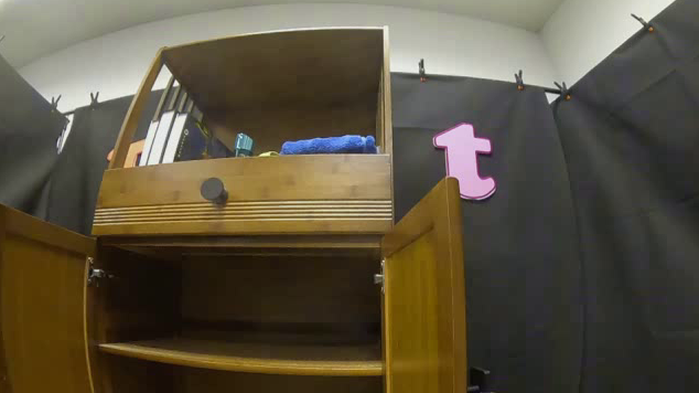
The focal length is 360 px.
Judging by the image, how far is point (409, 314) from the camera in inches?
11.77

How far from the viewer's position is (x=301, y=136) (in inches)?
33.66

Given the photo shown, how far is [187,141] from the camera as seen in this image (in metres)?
0.66

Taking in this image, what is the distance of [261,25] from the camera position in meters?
1.77

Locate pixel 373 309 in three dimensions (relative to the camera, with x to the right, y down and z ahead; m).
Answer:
(0.045, 0.255, 0.670)

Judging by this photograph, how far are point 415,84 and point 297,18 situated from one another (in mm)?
1211

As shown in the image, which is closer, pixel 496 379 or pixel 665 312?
pixel 665 312

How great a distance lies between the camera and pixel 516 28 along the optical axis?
1.87 meters

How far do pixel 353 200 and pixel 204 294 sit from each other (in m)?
0.45

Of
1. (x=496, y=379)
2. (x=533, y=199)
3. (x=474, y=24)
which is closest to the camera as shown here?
(x=496, y=379)

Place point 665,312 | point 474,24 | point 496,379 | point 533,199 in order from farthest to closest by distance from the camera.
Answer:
point 474,24 → point 533,199 → point 496,379 → point 665,312

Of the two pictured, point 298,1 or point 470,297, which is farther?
point 298,1

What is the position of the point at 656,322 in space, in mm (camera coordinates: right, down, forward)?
(674, 284, 506)

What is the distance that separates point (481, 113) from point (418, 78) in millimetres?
236

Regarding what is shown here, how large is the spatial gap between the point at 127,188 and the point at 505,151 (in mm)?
917

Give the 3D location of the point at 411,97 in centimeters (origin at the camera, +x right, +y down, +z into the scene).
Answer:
(17.8, -34.1, 101.3)

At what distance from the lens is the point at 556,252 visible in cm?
80.0

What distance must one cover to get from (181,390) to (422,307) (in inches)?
25.47

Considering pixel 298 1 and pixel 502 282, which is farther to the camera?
pixel 298 1

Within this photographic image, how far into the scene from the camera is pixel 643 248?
60.7cm

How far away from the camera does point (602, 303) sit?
687 mm

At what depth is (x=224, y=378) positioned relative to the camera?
0.61m

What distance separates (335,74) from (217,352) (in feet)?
2.27
